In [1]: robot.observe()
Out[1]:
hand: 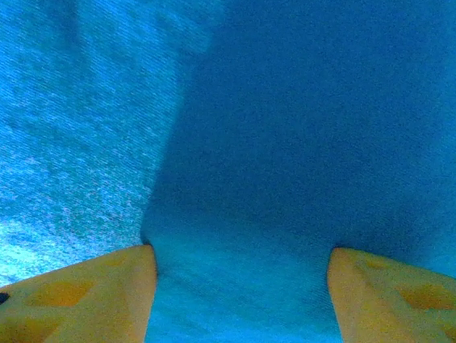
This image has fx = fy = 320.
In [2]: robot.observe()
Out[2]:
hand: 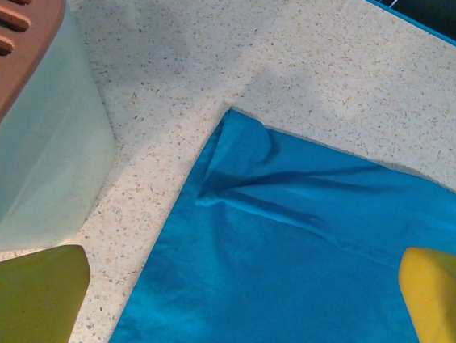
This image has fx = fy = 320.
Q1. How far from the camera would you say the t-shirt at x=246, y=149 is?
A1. 331 mm.

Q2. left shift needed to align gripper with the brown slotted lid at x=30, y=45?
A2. Yes.

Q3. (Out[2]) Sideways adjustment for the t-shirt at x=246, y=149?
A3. Right by 3 mm.

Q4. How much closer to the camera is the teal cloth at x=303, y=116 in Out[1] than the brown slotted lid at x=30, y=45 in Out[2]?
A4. 47 mm.

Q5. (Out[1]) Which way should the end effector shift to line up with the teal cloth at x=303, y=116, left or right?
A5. Right.

